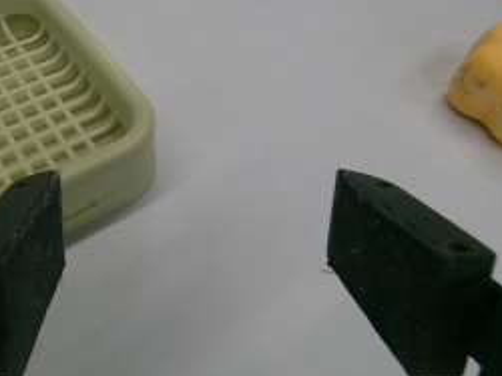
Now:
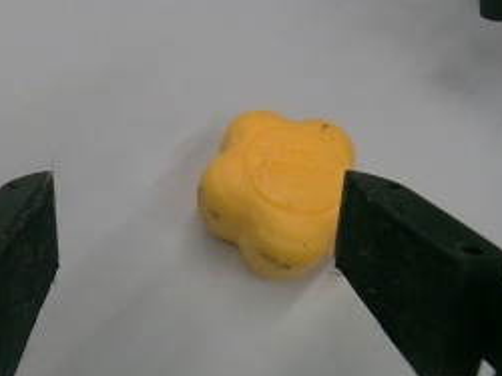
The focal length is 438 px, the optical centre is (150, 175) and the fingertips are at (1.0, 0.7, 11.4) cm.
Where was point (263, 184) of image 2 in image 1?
out of view
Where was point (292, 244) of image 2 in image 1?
out of view
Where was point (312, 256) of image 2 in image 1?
out of view
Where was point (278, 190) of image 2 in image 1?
out of view
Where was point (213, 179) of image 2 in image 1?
[486, 56]
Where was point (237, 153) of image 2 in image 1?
out of view
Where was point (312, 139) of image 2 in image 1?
out of view
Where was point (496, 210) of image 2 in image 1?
out of view
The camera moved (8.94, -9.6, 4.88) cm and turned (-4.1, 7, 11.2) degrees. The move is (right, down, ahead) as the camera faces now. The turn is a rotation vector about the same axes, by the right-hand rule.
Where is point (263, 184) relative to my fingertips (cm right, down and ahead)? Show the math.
Same point in image 1: out of view, so can't triangulate
Depth by eye ≈ 15.3 cm
Right of the camera = (x − centre x) × depth ÷ focal length = (263 − 150) × 15.3 ÷ 438 = 3.9 cm
Down from the camera = (y − centre y) × depth ÷ focal length = (184 − 175) × 15.3 ÷ 438 = 0.3 cm
From the fingertips = (right, down, depth) − fingertips = (3.9, 0.3, 15.3) − (1.0, 0.7, 11.4) = (2.9, -0.4, 3.9) cm
Between the fingers? no
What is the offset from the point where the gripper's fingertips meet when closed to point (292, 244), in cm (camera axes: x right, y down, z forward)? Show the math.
Same point in image 1: out of view, so can't triangulate
Depth by eye ≈ 14.5 cm
Right of the camera = (x − centre x) × depth ÷ focal length = (292 − 150) × 14.5 ÷ 438 = 4.7 cm
Down from the camera = (y − centre y) × depth ÷ focal length = (244 − 175) × 14.5 ÷ 438 = 2.3 cm
From the fingertips = (right, down, depth) − fingertips = (4.7, 2.3, 14.5) − (1.0, 0.7, 11.4) = (3.7, 1.6, 3.1) cm
Between the fingers? no
